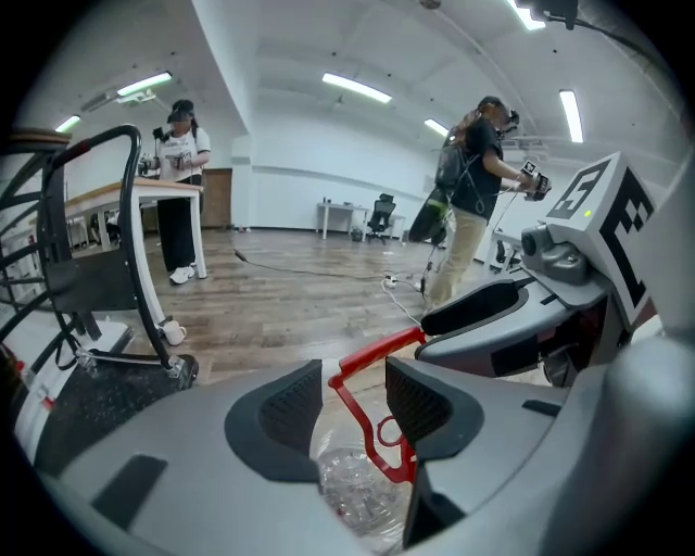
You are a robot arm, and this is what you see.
The spot at pixel x=368, y=255 appears at a camera distance of 2.5 m.
In camera coordinates, the spot at pixel x=388, y=412 has a depth of 0.5 m.
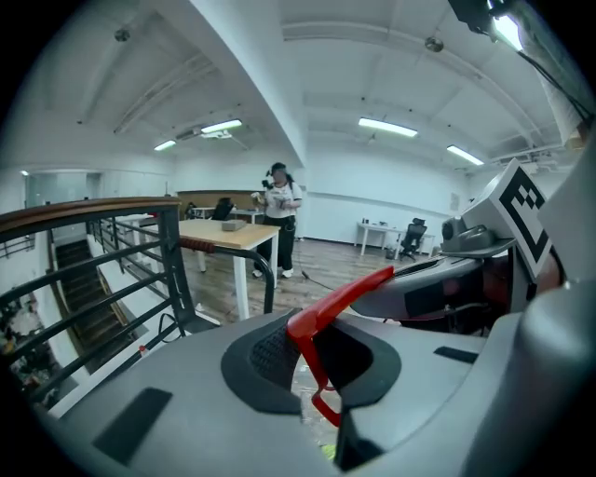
The spot at pixel x=233, y=292 appears at a camera distance of 1.5 m.
In camera coordinates, the spot at pixel x=308, y=133 has a depth of 3.4 m.
